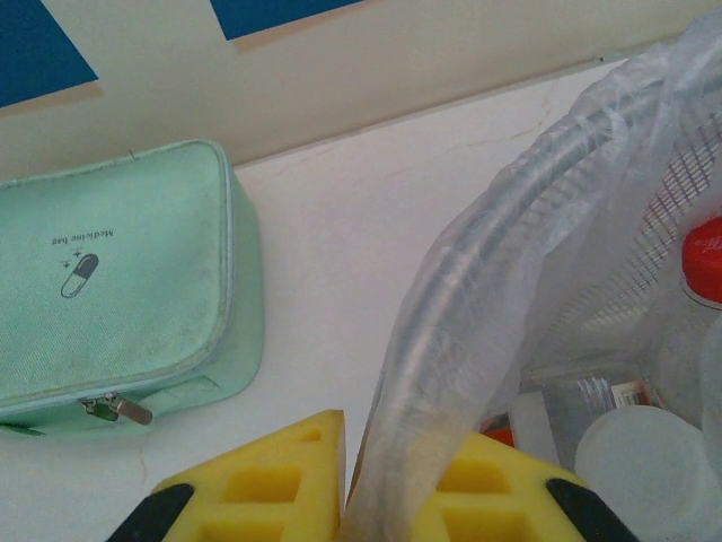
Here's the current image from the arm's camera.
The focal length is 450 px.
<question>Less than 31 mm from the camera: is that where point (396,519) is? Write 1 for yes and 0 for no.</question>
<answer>0</answer>
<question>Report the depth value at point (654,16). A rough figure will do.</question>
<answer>The camera is 513 mm from point (654,16).</answer>
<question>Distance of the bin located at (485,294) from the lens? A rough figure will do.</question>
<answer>82 mm, roughly.</answer>
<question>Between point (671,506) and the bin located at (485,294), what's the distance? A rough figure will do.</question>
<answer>Estimated: 100 mm.</answer>
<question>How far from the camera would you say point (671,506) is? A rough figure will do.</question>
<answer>The depth is 125 mm.</answer>
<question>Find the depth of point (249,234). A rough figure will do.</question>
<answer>About 411 mm.</answer>
